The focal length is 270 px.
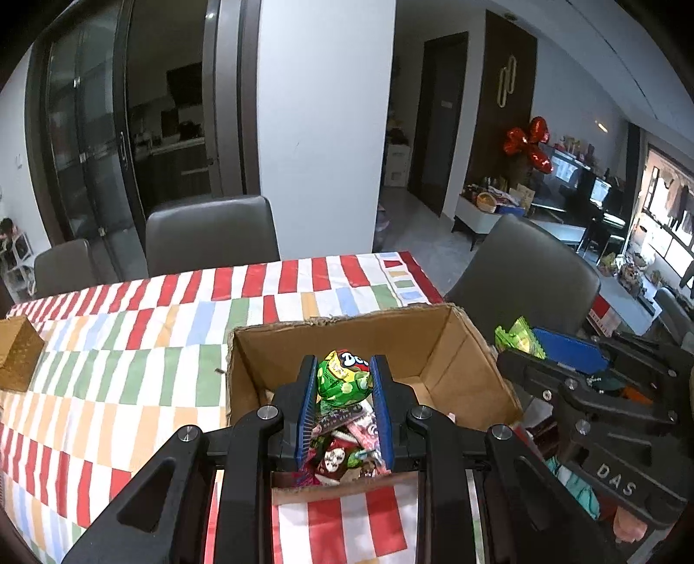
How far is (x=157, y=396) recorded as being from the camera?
0.303 metres

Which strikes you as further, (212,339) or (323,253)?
(323,253)

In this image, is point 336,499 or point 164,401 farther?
point 164,401

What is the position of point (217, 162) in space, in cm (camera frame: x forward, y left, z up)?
(122.0, 69.7, 72.8)

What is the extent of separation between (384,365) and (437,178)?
2988 millimetres

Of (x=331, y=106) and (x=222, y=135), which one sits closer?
(x=331, y=106)

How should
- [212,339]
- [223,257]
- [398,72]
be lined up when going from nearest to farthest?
[212,339], [223,257], [398,72]

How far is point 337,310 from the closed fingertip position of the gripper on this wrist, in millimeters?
337

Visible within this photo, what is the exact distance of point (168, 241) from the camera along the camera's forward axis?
1.888 feet

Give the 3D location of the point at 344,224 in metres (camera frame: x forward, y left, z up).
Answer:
(1.375, -0.004, 0.375)

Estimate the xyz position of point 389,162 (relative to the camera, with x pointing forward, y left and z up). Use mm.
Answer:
(3058, -577, 1683)

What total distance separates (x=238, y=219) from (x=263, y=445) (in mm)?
641

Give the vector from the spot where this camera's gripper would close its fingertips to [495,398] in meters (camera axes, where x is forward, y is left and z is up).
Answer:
(0.076, -0.141, -0.061)

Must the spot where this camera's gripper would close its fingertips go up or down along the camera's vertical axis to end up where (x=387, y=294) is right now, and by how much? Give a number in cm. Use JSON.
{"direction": "up", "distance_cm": 3.5}

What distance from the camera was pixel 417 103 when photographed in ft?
8.447

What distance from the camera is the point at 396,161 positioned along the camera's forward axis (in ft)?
10.028

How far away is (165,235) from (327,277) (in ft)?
1.479

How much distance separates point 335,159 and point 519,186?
1.927 meters

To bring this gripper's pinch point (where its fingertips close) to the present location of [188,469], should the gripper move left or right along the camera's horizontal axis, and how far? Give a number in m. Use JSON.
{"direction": "left", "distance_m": 0.040}

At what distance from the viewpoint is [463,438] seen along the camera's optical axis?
0.219ft

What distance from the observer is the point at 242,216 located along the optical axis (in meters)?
0.613

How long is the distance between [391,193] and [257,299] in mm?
3025

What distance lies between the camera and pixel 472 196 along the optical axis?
6.608 ft

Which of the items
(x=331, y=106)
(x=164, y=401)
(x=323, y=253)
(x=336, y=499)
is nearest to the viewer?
(x=336, y=499)

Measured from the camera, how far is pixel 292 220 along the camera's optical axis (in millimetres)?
1297

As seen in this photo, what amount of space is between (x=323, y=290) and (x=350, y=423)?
0.295 meters

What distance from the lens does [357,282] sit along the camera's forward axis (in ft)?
1.742
